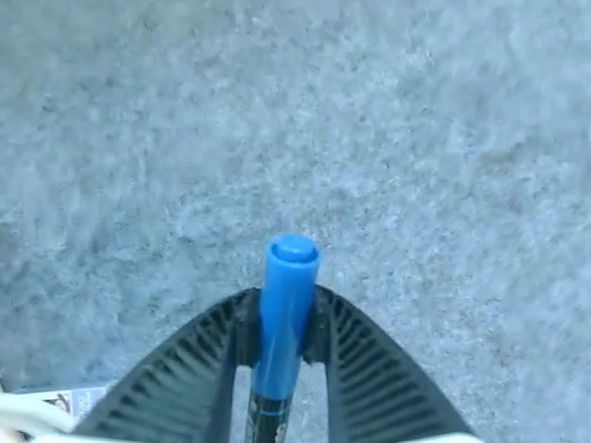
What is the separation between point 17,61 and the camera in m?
0.255

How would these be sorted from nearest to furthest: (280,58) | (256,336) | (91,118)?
1. (256,336)
2. (280,58)
3. (91,118)

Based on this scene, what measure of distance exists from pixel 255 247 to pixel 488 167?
0.335ft

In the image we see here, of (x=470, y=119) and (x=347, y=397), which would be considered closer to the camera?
(x=347, y=397)

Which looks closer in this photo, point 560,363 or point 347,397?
point 347,397

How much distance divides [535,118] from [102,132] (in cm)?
19.4

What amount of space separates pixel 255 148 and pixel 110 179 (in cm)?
7.5

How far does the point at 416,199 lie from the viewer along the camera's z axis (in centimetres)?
19.5

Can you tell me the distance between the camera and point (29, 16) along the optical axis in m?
0.254

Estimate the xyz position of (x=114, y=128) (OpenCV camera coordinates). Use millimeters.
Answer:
(-87, -45, 237)

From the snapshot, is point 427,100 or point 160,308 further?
point 160,308

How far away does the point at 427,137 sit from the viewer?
19.5 centimetres

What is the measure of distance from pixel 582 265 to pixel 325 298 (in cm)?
11.2

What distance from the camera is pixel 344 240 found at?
0.666 ft

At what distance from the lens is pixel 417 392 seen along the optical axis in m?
0.091

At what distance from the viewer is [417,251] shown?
0.194m

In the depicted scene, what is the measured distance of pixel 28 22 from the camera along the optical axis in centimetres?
25.4

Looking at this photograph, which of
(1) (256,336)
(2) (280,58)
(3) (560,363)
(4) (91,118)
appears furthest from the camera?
(4) (91,118)

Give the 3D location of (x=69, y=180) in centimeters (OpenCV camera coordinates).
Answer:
(-11.1, -2.0, 24.3)

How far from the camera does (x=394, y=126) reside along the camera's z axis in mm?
199

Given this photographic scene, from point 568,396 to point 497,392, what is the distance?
2.5cm

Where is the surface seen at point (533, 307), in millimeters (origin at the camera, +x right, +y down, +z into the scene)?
(89, 32, 182)

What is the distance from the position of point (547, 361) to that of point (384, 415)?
0.405 ft
